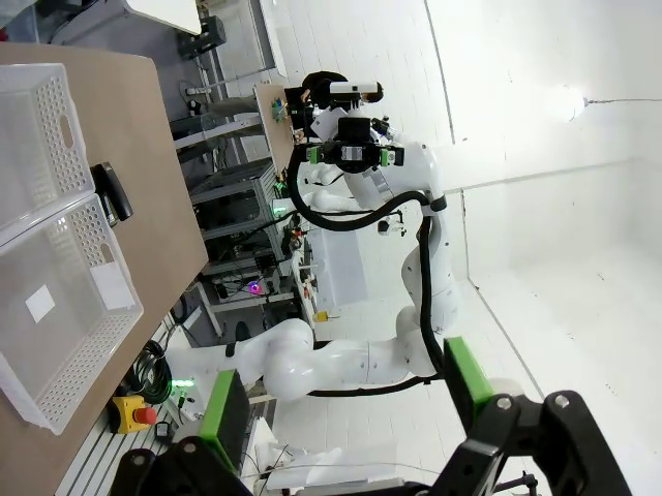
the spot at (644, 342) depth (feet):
7
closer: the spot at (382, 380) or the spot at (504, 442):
spot at (504, 442)
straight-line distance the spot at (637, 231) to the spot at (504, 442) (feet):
16
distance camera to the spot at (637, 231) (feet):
11
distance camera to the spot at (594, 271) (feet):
11
